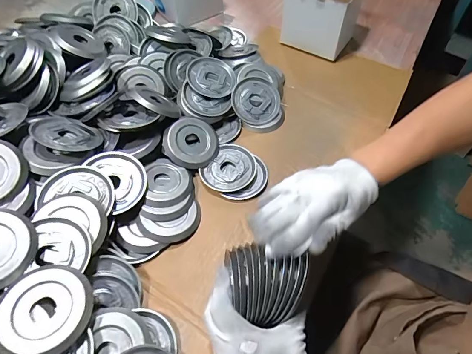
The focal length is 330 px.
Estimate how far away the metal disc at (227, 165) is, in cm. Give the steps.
Edge pixels: (246, 149), (210, 189)
Physical span ~ 8.2 cm
Span in the image = sqrt((246 - 210)**2 + (189 - 149)**2) = 54 px
Distance from the camera = focal length * physical span / span in the image = 330 * 8.2 / 54 = 50.1 cm
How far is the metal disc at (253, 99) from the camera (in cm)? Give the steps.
Edge pixels: (231, 100), (281, 100)
Physical span ~ 8.6 cm
Span in the image = 281 - 231 = 50 px
Distance from the camera = focal length * physical span / span in the image = 330 * 8.6 / 50 = 56.8 cm
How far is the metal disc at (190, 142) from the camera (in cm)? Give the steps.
Edge pixels: (162, 143), (219, 143)
Physical span ~ 8.7 cm
Span in the image = 219 - 162 = 57 px
Distance from the camera = focal length * physical span / span in the image = 330 * 8.7 / 57 = 50.4 cm
